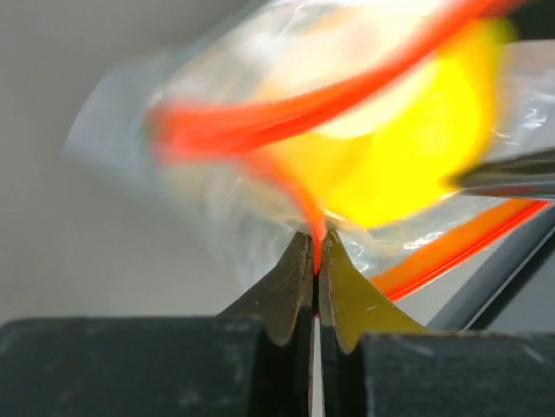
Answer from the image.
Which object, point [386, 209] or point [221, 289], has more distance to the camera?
Out of point [386, 209] and point [221, 289], the one further from the camera is point [221, 289].
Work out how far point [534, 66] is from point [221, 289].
Taking depth into account, point [534, 66] and point [221, 289] are 0.311m apart.
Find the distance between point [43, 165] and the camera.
Seen from the camera, point [43, 165] lies at a depth of 0.270m.
